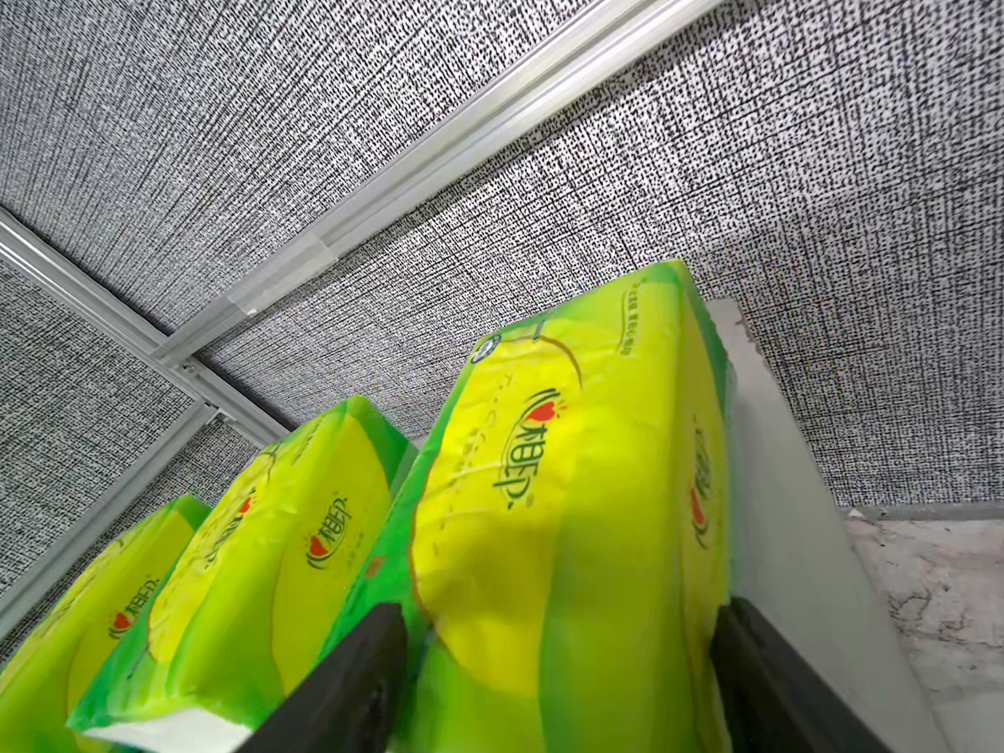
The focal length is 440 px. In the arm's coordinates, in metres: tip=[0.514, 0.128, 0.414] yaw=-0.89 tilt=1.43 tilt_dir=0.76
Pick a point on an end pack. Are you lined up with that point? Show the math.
End pack: at (573, 488)
Going straight down, the gripper lands at: (561, 630)
Offset right in the picture: about 0.014 m
Offset up in the picture: about 0.019 m
Picture right, in the arm's axes = (cos(yaw), sin(yaw)) = (cos(-0.89), sin(-0.89)) = (0.629, -0.777)
Picture up, in the arm's axes = (-sin(yaw), cos(yaw)) = (0.777, 0.629)
Move = offset right * picture right + offset up * picture up = 0.014 * (0.629, -0.777) + 0.019 * (0.777, 0.629) = (0.024, 0.001) m
New position = tip + move = (0.514, 0.128) + (0.024, 0.001) = (0.538, 0.129) m
Length of the move = sqrt(0.024^2 + 0.001^2) = 0.024 m
Lined up (within 0.02 m)? 0.024 >= 0.02, so no
